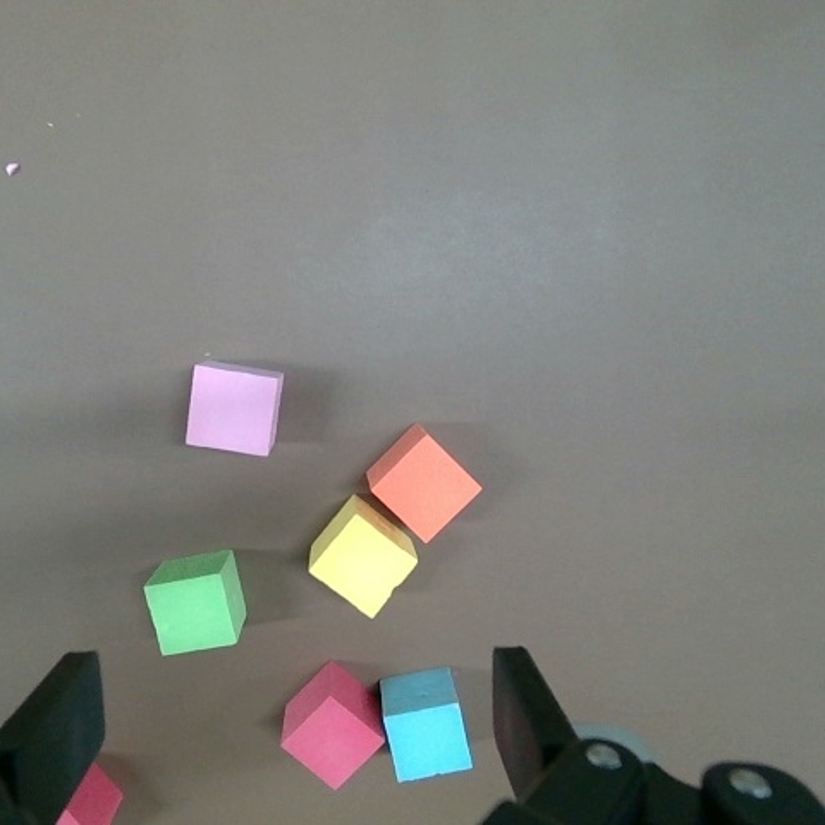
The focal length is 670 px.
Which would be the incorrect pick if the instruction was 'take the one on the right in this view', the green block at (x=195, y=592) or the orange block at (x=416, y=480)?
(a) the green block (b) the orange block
a
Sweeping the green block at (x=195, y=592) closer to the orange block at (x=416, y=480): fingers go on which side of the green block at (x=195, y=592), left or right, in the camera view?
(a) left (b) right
a
